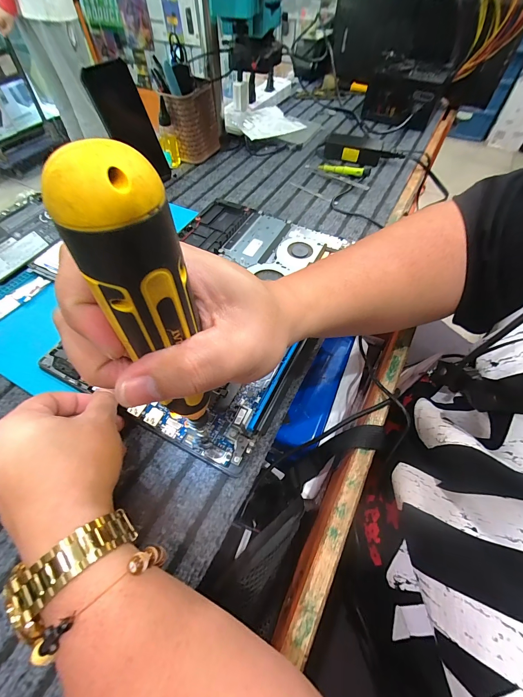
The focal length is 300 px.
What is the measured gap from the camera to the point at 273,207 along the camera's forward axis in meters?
0.501

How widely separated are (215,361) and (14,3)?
102.17 inches

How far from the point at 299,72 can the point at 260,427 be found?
1.044 meters

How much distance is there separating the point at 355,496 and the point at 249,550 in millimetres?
101

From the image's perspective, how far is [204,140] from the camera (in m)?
0.575

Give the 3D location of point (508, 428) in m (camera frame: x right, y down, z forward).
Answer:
(0.189, 0.061, 0.227)

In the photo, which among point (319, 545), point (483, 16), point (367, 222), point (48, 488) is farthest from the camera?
point (483, 16)

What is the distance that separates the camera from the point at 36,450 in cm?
19.3

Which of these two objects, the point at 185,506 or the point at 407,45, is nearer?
the point at 185,506

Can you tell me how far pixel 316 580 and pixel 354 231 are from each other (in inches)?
17.74

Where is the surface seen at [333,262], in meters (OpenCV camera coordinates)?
(0.057, -0.068, 0.234)

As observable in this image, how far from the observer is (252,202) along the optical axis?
0.510 m

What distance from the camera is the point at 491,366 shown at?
0.253 m

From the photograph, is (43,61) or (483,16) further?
(43,61)

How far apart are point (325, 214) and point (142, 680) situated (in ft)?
1.794

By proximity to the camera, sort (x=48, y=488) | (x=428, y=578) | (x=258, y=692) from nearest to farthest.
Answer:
(x=258, y=692) → (x=48, y=488) → (x=428, y=578)

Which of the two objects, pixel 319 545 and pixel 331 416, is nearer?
pixel 319 545

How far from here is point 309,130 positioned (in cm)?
65.2

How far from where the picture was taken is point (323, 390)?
1.246 ft

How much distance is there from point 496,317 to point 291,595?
0.322m

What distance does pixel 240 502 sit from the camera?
0.256m

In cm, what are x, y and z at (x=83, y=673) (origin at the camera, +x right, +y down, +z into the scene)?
(-8.5, 15.5, 14.1)

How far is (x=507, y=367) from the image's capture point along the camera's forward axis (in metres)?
0.236
